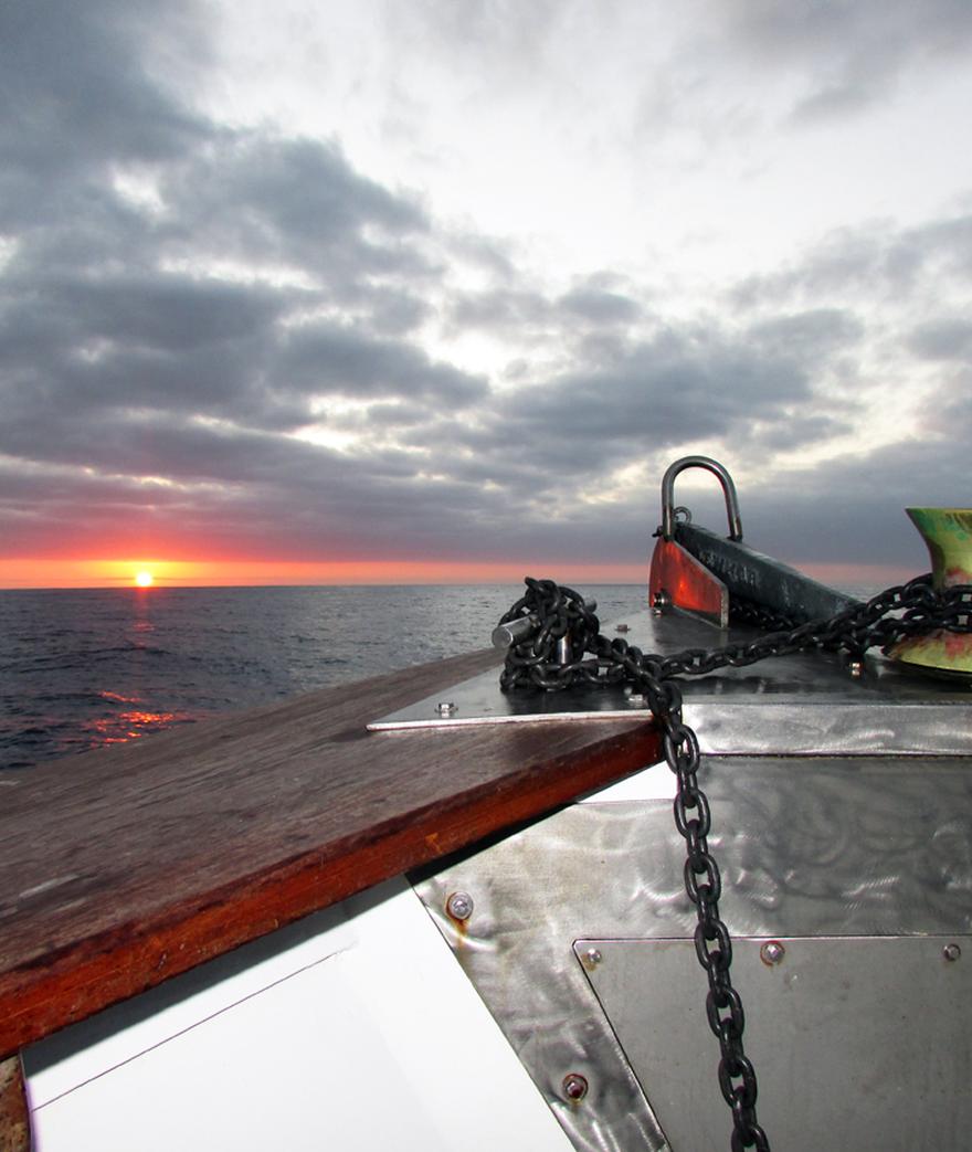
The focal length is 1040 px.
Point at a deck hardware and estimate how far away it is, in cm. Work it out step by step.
Pixel: (722, 481)
Edges: (662, 485), (738, 505)
Span in the image = √((738 - 662)² + (505 - 485)²) = 79 px
True span ≈ 12.0 cm
Depth = focal length · true span / span in the image = 1040 · 12.0 / 79 = 158.0 cm
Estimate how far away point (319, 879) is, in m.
0.64
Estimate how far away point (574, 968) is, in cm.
76.6
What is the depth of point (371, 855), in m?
0.66
